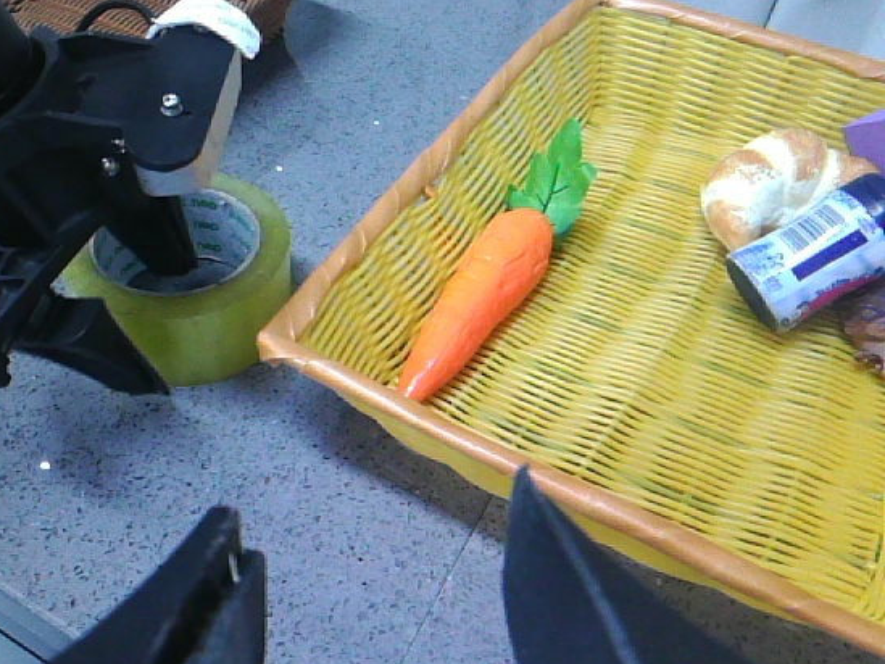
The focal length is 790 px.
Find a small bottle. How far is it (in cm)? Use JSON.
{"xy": [813, 249], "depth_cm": 38.3}
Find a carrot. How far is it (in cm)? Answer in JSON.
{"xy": [482, 298], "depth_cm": 37.8}
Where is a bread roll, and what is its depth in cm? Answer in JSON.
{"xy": [772, 178], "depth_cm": 43.1}
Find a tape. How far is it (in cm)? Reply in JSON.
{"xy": [224, 305], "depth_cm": 35.9}
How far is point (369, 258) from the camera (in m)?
0.360
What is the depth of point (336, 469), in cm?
35.8
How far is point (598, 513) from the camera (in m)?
0.267
